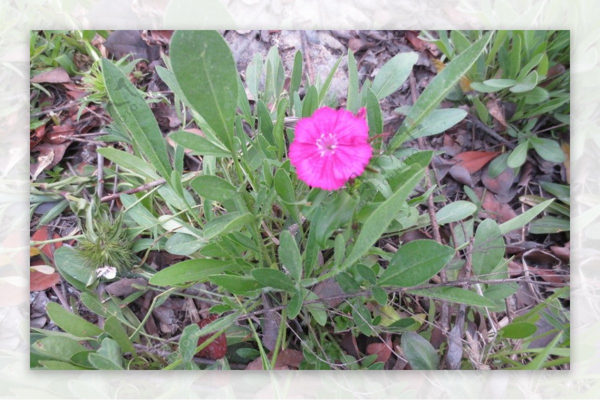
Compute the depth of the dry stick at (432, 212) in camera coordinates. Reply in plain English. It's roughly 28.4 centimeters from the lens.
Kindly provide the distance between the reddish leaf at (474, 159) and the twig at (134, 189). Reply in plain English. They're about 18.7 centimeters apart.
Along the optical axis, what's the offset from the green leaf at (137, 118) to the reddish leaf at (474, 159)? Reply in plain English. The reddish leaf at (474, 159) sits 7.8 centimeters further back.
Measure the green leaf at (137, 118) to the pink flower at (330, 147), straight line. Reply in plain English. About 8.5 centimeters.
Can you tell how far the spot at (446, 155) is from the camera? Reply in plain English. Close to 32.1 centimeters.
